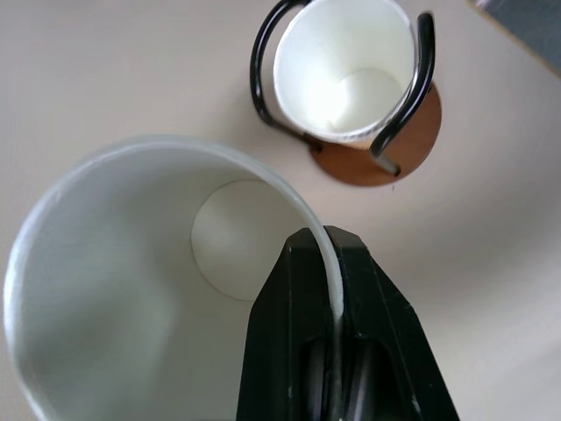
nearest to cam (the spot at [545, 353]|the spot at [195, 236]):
spot at [195, 236]
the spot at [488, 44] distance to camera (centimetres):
24.8
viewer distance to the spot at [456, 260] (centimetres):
25.8
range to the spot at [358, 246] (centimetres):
7.2
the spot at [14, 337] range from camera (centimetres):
6.6
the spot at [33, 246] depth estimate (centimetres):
6.5
